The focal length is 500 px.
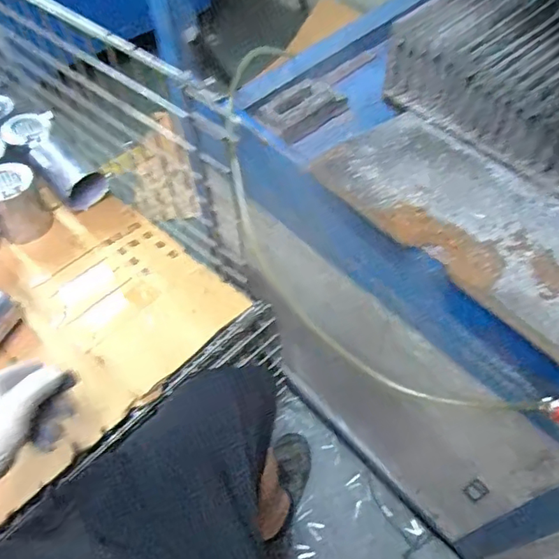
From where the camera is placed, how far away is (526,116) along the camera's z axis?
0.523 m

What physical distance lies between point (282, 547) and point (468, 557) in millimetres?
339

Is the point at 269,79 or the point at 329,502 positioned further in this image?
the point at 329,502

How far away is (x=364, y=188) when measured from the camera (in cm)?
52.0

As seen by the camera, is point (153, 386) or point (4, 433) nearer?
point (4, 433)

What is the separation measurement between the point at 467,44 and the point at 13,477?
29.97 inches

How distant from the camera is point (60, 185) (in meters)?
0.907

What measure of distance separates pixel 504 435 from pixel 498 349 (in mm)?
152

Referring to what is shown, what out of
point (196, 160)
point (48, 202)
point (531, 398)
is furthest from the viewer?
point (48, 202)

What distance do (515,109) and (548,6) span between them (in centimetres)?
14.7

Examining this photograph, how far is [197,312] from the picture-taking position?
2.728 feet

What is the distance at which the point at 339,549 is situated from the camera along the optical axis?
1.080 metres

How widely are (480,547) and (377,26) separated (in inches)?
35.30

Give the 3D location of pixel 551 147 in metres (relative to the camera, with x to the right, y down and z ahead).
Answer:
(0.277, -0.135, 0.523)

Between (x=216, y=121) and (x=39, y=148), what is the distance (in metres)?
0.488

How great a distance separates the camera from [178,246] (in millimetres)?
910

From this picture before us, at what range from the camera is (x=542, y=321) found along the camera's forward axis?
16.85 inches

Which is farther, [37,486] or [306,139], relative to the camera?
[306,139]

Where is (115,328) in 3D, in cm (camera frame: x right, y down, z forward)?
(-26.5, 7.9, 80.5)

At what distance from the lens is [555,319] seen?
430mm

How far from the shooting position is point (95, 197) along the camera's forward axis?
95.5 cm

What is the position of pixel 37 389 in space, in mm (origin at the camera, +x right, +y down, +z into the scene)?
(-259, 118, 532)

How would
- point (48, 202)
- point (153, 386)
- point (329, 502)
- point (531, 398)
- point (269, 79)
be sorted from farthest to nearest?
1. point (329, 502)
2. point (48, 202)
3. point (269, 79)
4. point (153, 386)
5. point (531, 398)
